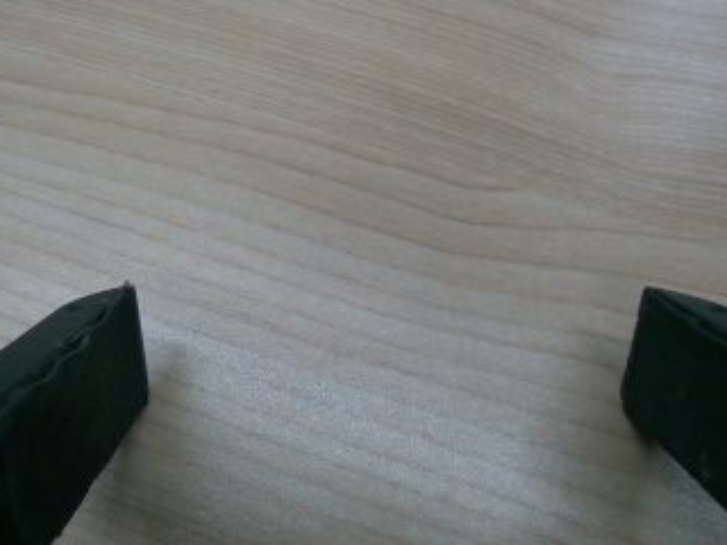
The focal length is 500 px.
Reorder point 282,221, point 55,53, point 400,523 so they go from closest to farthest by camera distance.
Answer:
point 400,523 → point 282,221 → point 55,53

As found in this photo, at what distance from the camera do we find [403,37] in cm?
14.4

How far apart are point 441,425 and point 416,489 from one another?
0.012 m

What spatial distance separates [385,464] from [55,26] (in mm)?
153

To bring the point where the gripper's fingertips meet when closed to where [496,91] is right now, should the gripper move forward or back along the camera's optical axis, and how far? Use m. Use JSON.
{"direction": "forward", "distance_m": 0.023}

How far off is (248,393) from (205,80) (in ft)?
0.289

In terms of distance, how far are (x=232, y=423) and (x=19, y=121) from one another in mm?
100

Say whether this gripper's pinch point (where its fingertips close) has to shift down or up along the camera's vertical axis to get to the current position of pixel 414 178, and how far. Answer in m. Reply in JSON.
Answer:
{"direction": "up", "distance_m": 0.029}

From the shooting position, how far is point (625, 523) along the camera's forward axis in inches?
3.53

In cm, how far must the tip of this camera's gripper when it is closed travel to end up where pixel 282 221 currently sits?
2.9

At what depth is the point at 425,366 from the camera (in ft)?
0.329

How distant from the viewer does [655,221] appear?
119 millimetres

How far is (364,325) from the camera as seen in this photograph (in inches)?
4.07

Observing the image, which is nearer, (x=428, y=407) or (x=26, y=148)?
(x=428, y=407)

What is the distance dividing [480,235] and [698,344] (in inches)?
2.03

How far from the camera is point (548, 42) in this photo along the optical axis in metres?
0.146

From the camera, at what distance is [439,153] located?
125 millimetres

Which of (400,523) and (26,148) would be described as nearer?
(400,523)

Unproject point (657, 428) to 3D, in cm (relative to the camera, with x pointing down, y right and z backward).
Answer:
(2.5, 4.6, -8.0)

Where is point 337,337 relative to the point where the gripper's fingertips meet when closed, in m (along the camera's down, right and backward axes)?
(0.007, -0.009, 0.011)

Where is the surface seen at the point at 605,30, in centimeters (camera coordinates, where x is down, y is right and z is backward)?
(-7.2, 7.1, -14.9)

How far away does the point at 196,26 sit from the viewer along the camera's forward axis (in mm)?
143

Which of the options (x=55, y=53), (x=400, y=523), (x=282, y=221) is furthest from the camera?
(x=55, y=53)

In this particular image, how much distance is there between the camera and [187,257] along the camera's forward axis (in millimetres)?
109

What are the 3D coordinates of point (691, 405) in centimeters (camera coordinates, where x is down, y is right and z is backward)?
(1.9, 4.7, -7.3)

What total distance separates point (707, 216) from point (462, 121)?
0.063 m

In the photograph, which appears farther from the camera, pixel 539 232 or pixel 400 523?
pixel 539 232
